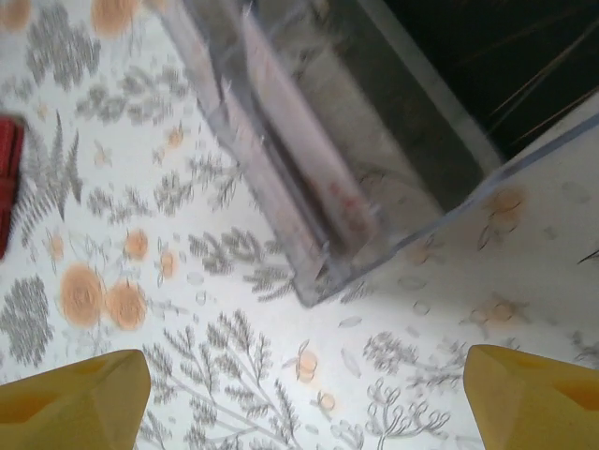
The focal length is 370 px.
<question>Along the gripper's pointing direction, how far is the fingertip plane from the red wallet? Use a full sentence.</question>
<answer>Ignoring sideways offset, the red wallet is ahead of the fingertips along the gripper's pointing direction by 0.200m.</answer>
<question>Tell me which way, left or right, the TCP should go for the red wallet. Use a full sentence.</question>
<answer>To line up with the red wallet, the gripper must shift left.</answer>
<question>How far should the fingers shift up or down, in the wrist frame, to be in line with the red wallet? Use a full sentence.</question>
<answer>In the end effector frame, the vertical misalignment between the approach axis and the red wallet is 0.025m up.</answer>
